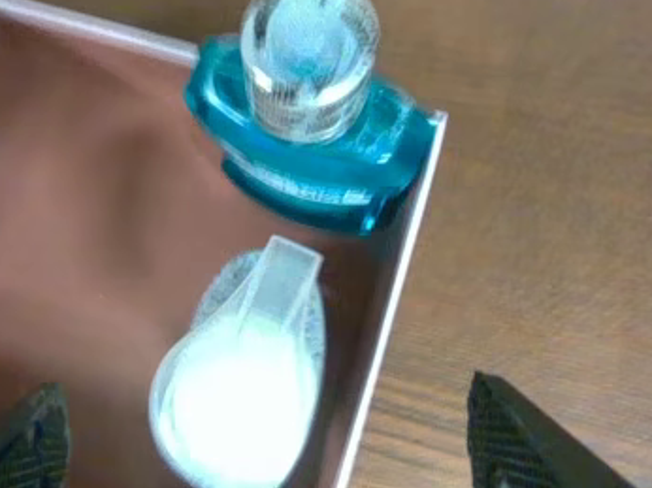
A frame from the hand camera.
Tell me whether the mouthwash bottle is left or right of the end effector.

right

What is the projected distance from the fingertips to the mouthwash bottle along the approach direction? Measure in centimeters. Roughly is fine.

8 cm

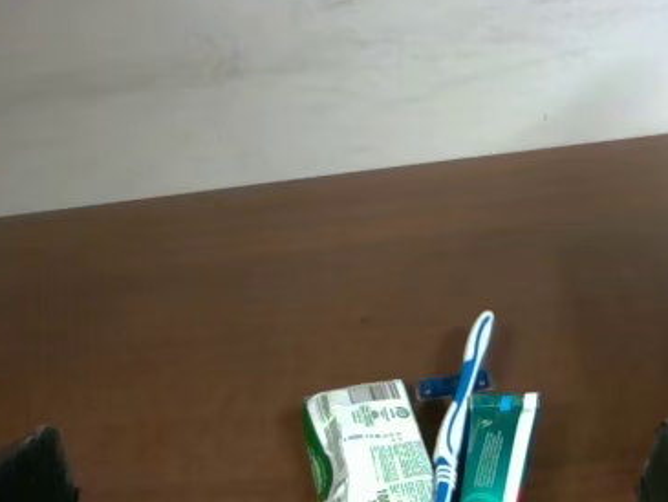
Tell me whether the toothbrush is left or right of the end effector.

right

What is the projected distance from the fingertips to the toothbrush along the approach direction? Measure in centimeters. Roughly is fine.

13 cm

